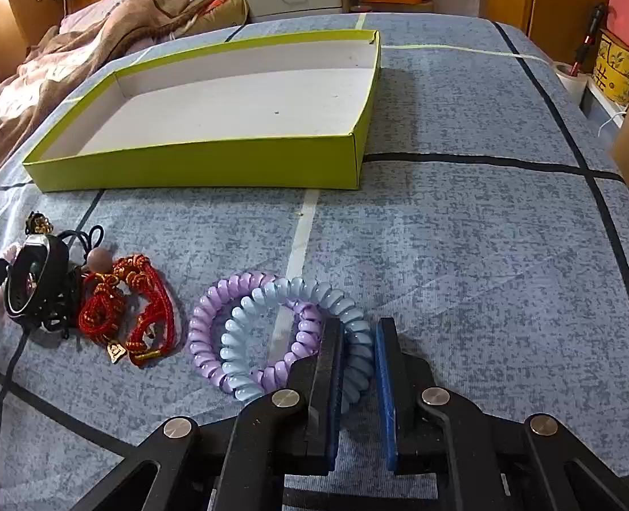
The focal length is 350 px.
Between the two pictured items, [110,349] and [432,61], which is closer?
[110,349]

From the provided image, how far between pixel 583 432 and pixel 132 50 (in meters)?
1.001

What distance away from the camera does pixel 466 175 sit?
16.2cm

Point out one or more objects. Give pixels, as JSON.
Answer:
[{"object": "blue coil tie", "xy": [295, 310]}, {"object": "purple coil tie", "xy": [208, 317]}]

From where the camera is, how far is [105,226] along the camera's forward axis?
0.610 ft

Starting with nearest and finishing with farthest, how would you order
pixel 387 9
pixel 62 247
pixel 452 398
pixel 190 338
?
pixel 452 398, pixel 190 338, pixel 62 247, pixel 387 9

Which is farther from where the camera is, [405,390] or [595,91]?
[595,91]

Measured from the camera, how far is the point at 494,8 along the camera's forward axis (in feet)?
2.994

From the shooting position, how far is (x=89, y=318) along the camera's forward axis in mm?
133

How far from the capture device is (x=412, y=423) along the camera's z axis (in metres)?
0.072

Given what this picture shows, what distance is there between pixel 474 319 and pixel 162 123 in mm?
254

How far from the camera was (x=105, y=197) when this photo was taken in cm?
20.5

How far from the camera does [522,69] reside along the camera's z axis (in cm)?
22.6

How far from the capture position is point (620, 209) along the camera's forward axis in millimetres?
133

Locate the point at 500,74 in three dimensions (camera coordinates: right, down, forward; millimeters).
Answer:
(144, -145, 222)

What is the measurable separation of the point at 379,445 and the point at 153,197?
0.177m

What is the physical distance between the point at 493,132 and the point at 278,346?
0.169m

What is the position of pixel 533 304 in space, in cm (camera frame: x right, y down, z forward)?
(8.5, 2.0, 11.7)
